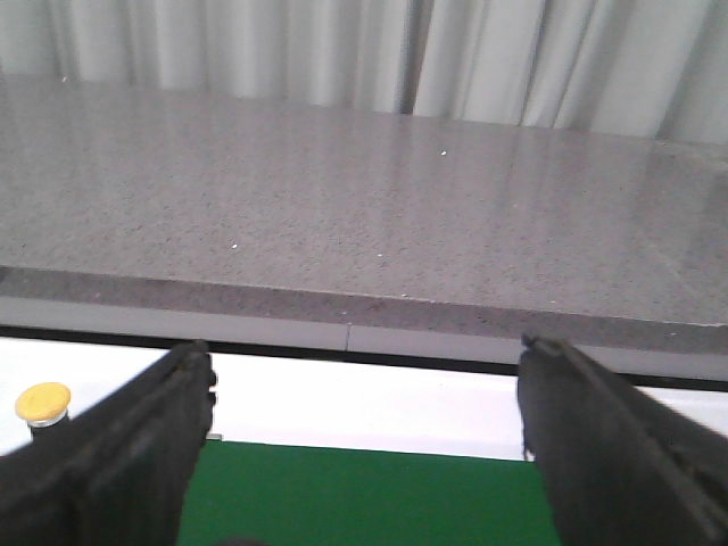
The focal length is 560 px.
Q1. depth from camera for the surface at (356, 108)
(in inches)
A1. 42.9 in.

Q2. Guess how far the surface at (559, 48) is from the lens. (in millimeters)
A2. 1022 mm.

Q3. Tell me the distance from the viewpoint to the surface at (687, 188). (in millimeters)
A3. 903 mm.

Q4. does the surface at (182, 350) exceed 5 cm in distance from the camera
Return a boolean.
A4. True

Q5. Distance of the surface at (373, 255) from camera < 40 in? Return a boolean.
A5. True

